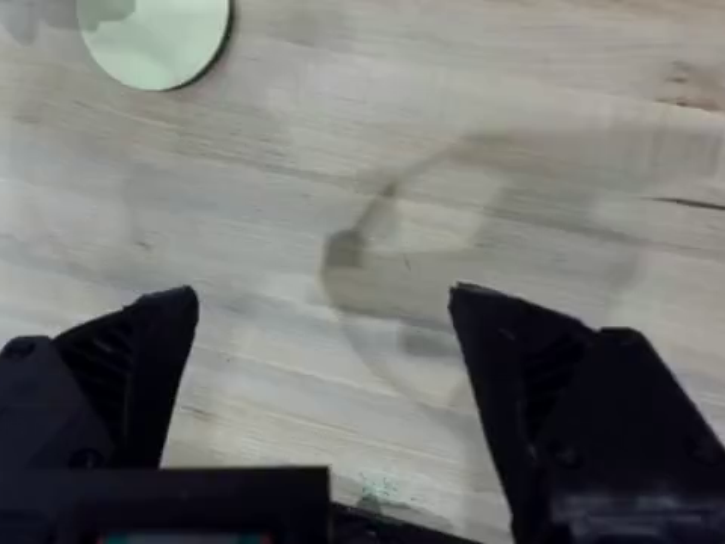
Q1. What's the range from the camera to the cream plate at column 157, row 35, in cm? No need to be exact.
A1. About 39 centimetres.

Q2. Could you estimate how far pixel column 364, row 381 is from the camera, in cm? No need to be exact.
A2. 42 centimetres.

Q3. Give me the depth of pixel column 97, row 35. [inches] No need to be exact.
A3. Maybe 15 inches.

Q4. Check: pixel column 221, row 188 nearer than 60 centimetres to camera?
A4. Yep.

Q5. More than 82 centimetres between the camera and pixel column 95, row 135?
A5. Nope.

